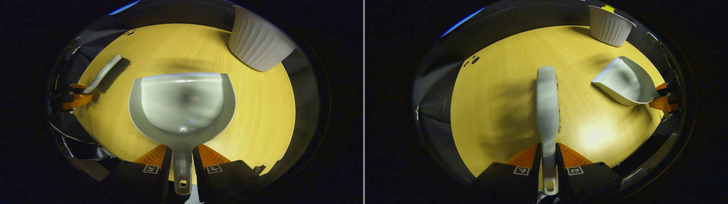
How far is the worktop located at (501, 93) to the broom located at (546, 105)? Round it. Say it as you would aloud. Sixteen centimetres
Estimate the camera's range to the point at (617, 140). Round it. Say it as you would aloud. Sixteen centimetres
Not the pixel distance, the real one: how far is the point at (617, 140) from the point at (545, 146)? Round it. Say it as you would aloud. Nineteen centimetres
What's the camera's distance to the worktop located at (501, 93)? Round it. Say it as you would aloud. Twenty-two centimetres
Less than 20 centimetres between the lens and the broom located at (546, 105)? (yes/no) Yes
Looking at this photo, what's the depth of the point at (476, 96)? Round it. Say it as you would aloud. Twenty-three centimetres
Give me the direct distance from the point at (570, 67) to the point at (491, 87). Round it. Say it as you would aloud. Twenty-four centimetres
